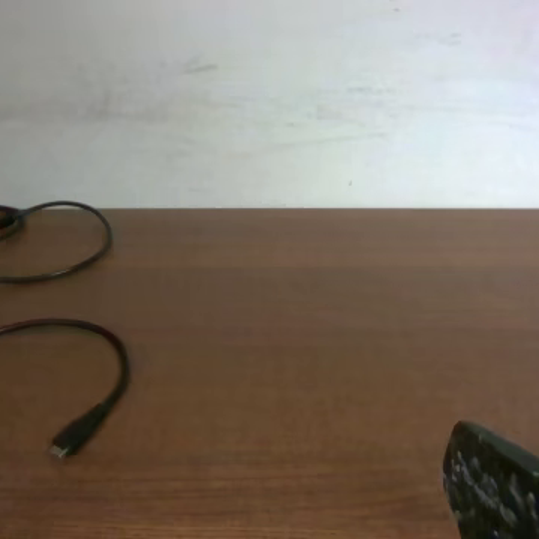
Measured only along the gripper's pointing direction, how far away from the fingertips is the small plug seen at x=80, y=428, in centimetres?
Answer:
Approx. 16.6cm.
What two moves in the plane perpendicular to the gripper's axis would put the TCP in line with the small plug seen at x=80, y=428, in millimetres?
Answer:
92mm to the left, 158mm down.
